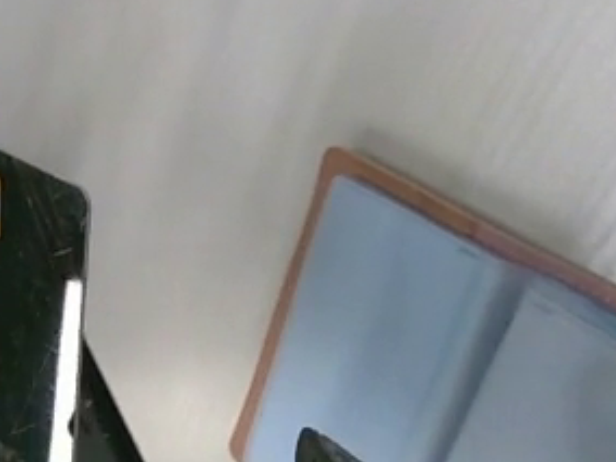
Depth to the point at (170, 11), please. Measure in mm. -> Somewhere near 340 mm.
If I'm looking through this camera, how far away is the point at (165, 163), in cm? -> Roughly 33.1 cm from the viewpoint.
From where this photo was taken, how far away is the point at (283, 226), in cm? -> The point at (283, 226) sits about 26.8 cm away.
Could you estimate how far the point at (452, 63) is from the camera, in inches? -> About 8.7 in from the camera.
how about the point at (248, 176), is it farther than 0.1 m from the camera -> Yes
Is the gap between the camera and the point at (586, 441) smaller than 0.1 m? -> No
